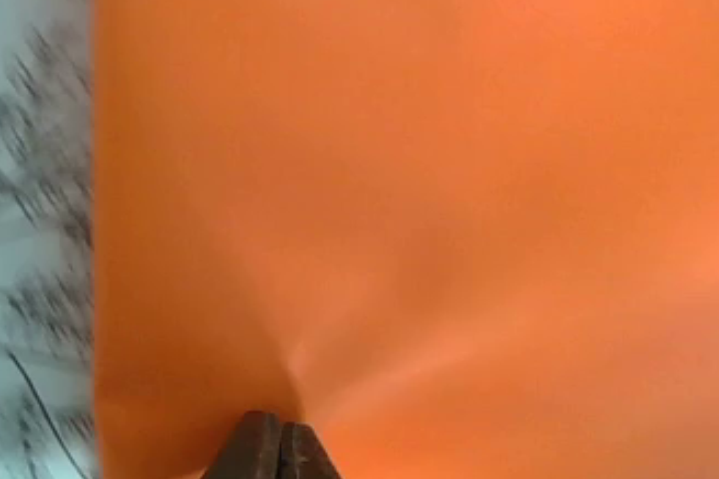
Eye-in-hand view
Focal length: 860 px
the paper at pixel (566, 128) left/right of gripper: Right.
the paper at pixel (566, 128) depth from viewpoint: 16.2 centimetres.
